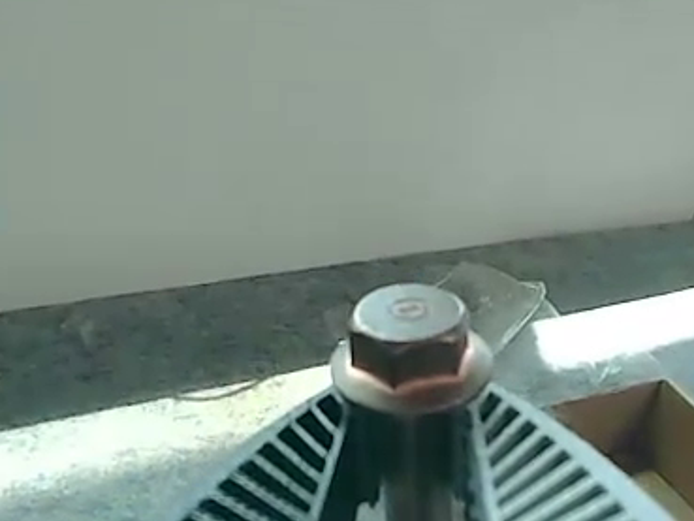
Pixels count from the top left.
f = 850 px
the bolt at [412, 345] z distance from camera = 11.5 cm
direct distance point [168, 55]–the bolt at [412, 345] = 38.9 cm
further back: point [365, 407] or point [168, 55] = point [168, 55]
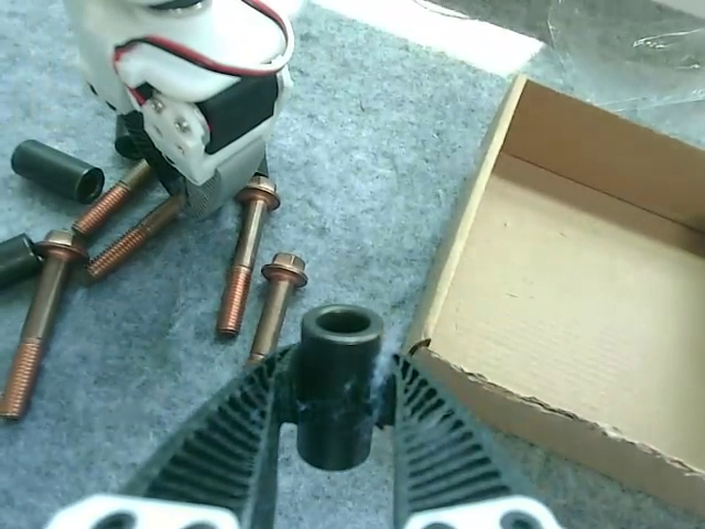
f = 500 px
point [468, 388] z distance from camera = 17.7 cm
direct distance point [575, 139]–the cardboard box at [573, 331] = 9.9 cm
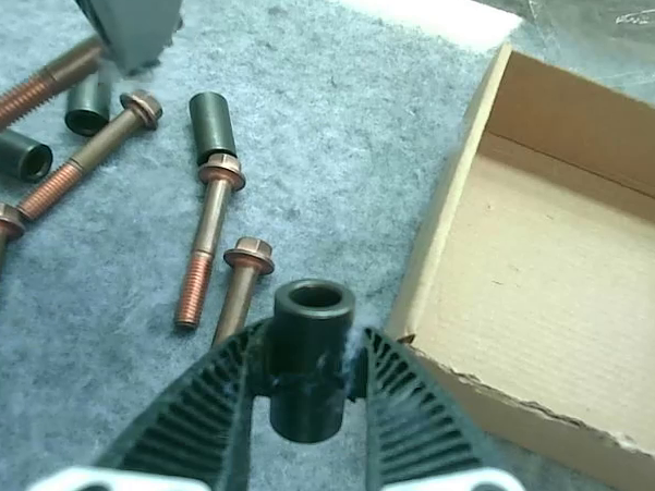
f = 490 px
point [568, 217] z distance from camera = 23.9 cm
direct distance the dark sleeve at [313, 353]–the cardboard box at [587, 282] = 16.8 cm
